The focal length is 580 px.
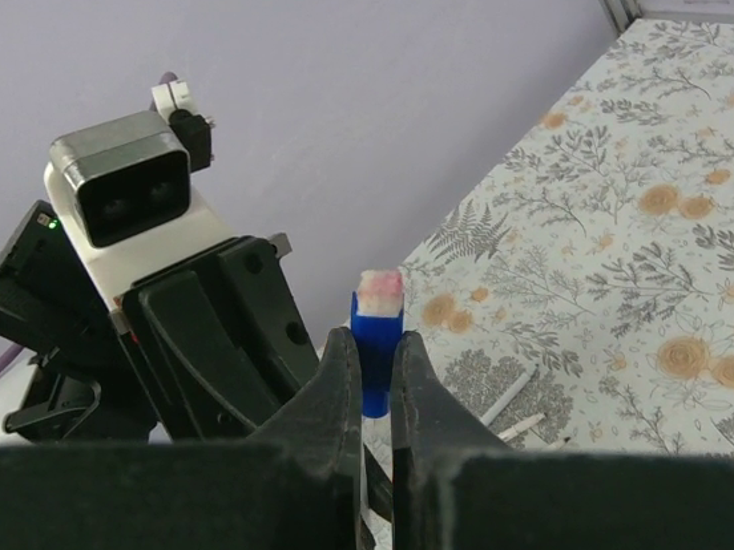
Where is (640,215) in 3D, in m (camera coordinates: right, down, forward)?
(0.276, -0.060, 0.572)

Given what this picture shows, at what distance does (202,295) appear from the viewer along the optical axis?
0.221 m

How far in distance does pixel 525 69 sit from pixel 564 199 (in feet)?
0.786

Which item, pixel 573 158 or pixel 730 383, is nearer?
pixel 730 383

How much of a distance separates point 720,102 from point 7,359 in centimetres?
68.7

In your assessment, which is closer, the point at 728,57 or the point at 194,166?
the point at 194,166

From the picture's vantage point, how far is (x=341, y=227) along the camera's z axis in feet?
2.544

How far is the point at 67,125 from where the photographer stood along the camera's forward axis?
0.601 m

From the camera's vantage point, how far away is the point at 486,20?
734 millimetres

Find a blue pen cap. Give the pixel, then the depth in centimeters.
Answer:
(376, 335), 13.5 centimeters

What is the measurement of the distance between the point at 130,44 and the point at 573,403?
55.6 cm

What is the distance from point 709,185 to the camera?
21.30 inches

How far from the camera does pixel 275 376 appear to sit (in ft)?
0.732

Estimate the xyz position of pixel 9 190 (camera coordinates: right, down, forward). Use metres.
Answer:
(-0.369, -0.087, 0.604)

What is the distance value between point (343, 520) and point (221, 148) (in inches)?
26.02

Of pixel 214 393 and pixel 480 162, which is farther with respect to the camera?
pixel 480 162

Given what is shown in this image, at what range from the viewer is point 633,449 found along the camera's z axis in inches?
17.53

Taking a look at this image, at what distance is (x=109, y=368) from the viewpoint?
32.0cm
